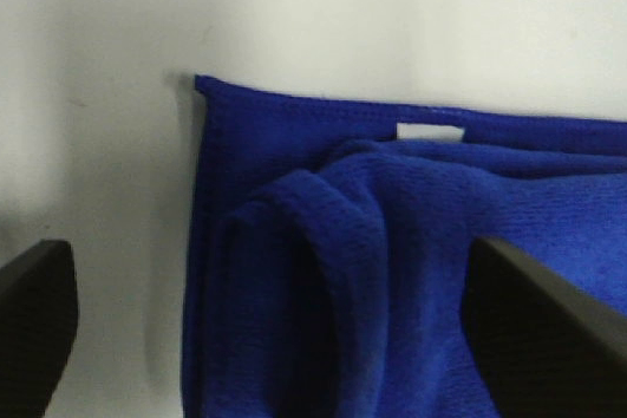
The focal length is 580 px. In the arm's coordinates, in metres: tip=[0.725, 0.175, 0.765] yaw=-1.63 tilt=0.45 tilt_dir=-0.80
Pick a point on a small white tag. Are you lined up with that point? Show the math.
Small white tag: pixel (429, 131)
Going straight down, the gripper lands at: (247, 261)
Error right in the image ≈ 0.065 m
Error up in the image ≈ 0.030 m
Image right, in the arm's axes = (cos(yaw), sin(yaw)) = (cos(-1.63), sin(-1.63)) = (-0.059, -0.998)
Image up, in the arm's axes = (-sin(yaw), cos(yaw)) = (0.998, -0.059)
Move = error right · image right + error up · image up = 0.065 · (-0.059, -0.998) + 0.030 · (0.998, -0.059) = (0.026, -0.067) m
New position = tip + move = (0.725, 0.175) + (0.026, -0.067) = (0.751, 0.108) m
Distance to move = √(0.026² + (-0.067)²) = 0.072 m
Lined up (within 0.02 m)? 0.072 ≥ 0.02, so no
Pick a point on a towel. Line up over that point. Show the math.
Towel: pixel (367, 261)
Going straight down, the gripper lands at: (247, 261)
Error right in the image ≈ 0.023 m
Error up in the image ≈ 0.002 m
Image right, in the arm's axes = (cos(yaw), sin(yaw)) = (cos(-1.63), sin(-1.63)) = (-0.059, -0.998)
Image up, in the arm's axes = (-sin(yaw), cos(yaw)) = (0.998, -0.059)
Move = error right · image right + error up · image up = 0.023 · (-0.059, -0.998) + 0.002 · (0.998, -0.059) = (0.001, -0.023) m
New position = tip + move = (0.725, 0.175) + (0.001, -0.023) = (0.726, 0.152) m
Distance to move = √(0.001² + (-0.023)²) = 0.023 m
Already lined up (within 0.02 m)? 0.023 ≥ 0.02, so no
